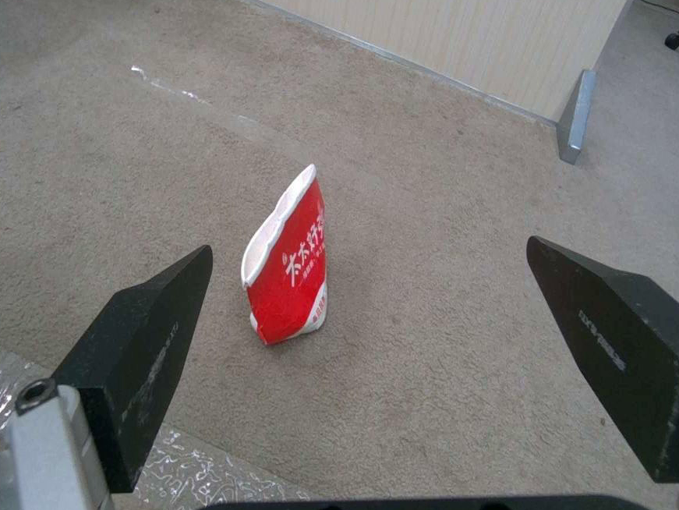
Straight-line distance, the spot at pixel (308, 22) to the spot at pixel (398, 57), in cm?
Somewhere around 22.8 cm.
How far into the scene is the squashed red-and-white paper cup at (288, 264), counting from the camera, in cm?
37.3 cm from the camera.
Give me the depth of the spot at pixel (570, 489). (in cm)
That's 37.2 cm.
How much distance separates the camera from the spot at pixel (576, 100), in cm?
Depth: 81.0 cm.
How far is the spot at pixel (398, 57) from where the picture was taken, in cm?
The spot at pixel (398, 57) sits about 89.5 cm away.
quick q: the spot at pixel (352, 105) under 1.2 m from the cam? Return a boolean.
True
